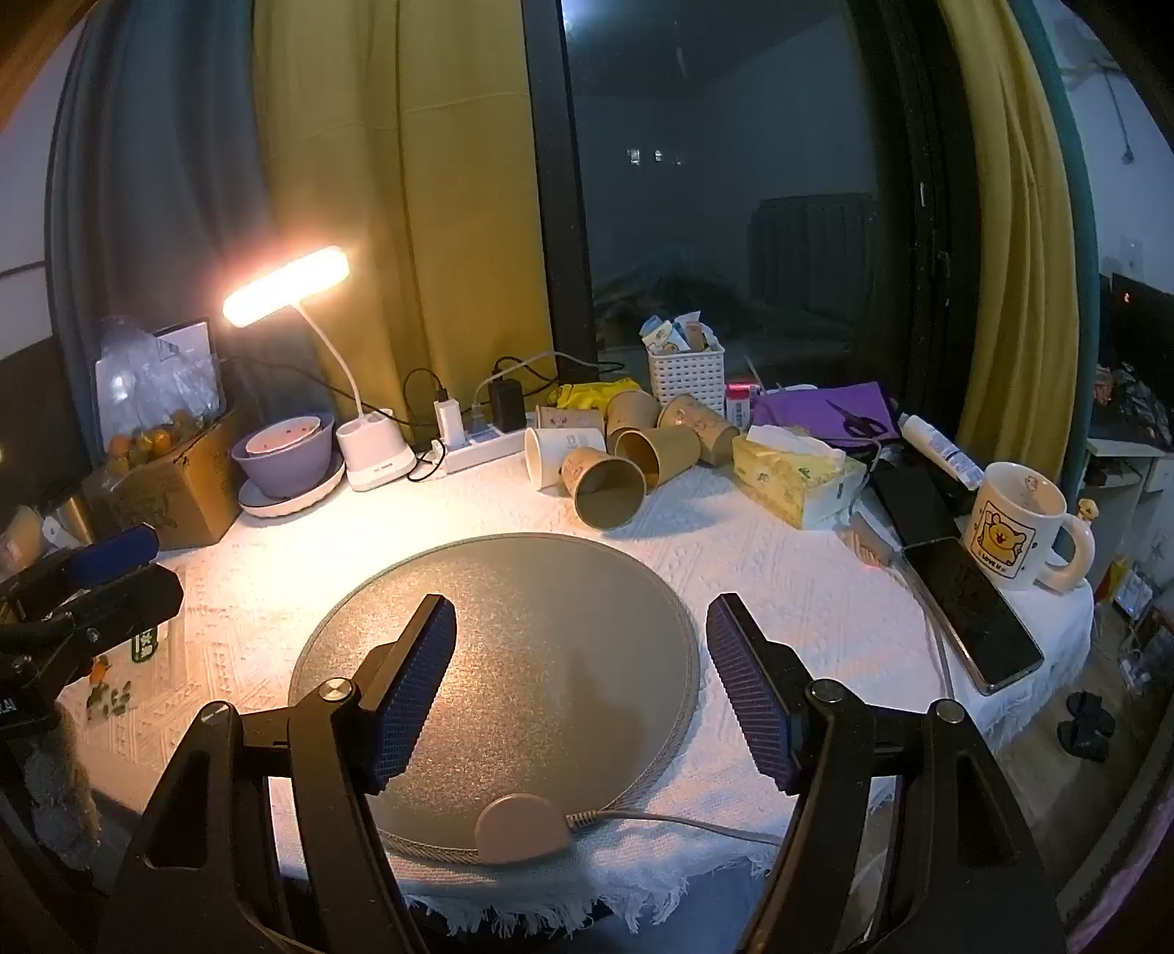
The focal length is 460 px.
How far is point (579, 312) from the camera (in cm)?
65.5
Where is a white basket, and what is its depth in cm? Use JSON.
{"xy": [695, 372], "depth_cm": 57.2}
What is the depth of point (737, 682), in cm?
9.0
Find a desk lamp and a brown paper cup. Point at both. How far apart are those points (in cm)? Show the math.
Desk lamp: at (376, 455), depth ≈ 59.9 cm
Brown paper cup: at (605, 485), depth ≈ 44.5 cm
Offset across the image ≈ 31.7 cm
Depth offset = 59.9 - 44.5 = 15.4 cm
Distance = √(offset across the image² + depth offset²) = √(31.7² + 15.4²) = 35.2 cm
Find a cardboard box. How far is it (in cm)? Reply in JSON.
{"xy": [193, 472], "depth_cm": 41.9}
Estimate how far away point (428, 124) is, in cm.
41.2
